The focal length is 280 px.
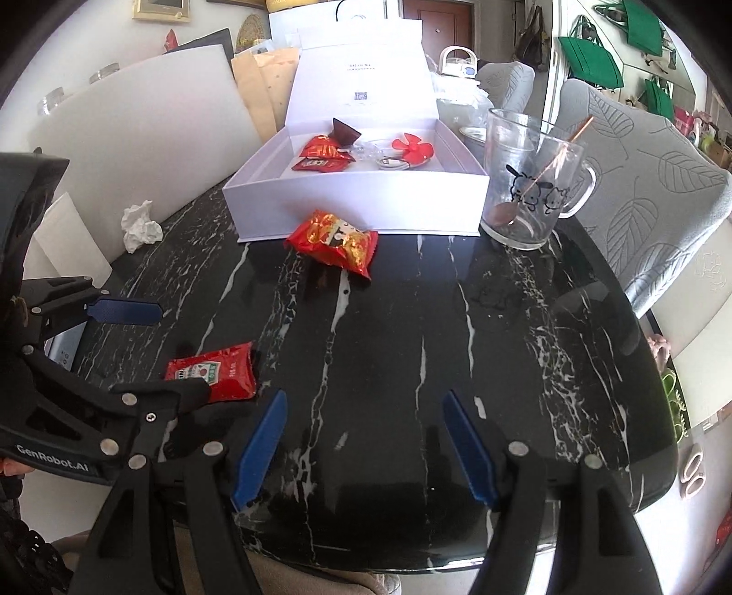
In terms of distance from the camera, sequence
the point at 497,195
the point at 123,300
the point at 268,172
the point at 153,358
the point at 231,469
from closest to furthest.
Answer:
the point at 231,469
the point at 123,300
the point at 153,358
the point at 497,195
the point at 268,172

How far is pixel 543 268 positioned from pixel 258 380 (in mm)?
238

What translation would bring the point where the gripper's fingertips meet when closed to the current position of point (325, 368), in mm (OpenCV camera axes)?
(-24, -6, 33)

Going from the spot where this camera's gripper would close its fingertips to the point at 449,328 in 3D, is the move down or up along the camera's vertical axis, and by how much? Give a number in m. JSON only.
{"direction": "up", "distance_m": 0.029}

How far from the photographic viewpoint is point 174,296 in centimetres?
21.0

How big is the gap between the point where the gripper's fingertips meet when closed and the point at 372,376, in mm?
29

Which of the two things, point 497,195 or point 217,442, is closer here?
point 217,442

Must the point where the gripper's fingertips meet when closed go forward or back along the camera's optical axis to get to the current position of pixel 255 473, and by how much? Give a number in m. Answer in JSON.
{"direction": "back", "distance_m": 0.056}

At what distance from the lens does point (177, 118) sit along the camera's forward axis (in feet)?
0.84

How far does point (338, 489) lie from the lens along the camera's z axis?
0.393 feet

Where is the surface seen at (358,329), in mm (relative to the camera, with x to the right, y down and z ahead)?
(-3, 8, 178)

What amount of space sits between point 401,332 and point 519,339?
0.262 ft

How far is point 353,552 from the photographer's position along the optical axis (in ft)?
0.33

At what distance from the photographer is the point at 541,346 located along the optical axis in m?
0.16

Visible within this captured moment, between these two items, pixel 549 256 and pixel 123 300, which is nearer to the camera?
pixel 123 300

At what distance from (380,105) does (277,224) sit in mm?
266

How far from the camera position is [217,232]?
26.6cm

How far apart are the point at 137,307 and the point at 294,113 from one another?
357 mm

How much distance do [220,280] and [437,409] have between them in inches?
7.66

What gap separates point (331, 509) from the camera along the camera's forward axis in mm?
114

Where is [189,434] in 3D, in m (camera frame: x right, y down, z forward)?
(-0.106, 0.071, 0.137)

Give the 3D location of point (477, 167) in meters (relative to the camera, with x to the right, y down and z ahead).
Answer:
(0.100, -0.132, 0.208)

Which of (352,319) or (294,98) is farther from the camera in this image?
(294,98)

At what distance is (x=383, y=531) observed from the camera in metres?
0.10

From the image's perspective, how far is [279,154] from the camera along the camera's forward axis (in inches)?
12.47

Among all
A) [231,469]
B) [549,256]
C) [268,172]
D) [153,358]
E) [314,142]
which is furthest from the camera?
[314,142]

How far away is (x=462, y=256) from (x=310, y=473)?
191mm
